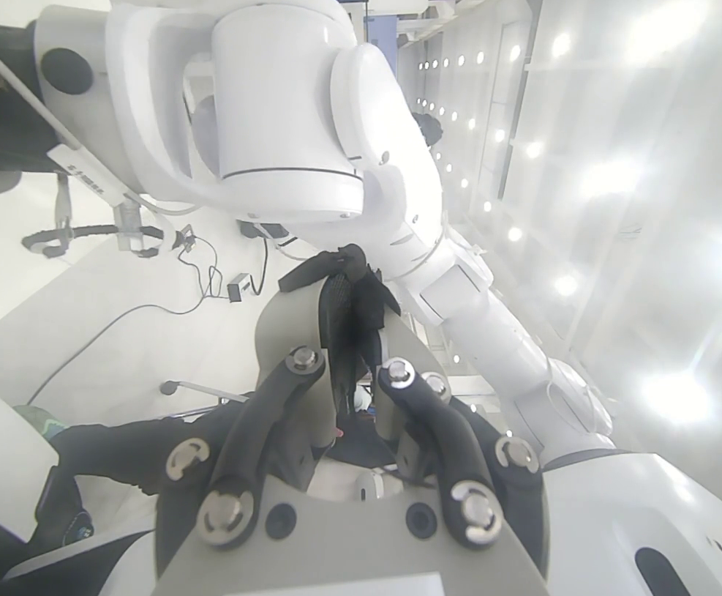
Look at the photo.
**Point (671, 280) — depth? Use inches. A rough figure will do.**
118

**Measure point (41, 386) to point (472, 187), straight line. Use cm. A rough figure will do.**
651

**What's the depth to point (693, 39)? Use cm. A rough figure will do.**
273

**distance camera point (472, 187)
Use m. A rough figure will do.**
6.19

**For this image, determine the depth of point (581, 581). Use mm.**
268

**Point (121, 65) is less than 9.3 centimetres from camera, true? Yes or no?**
no

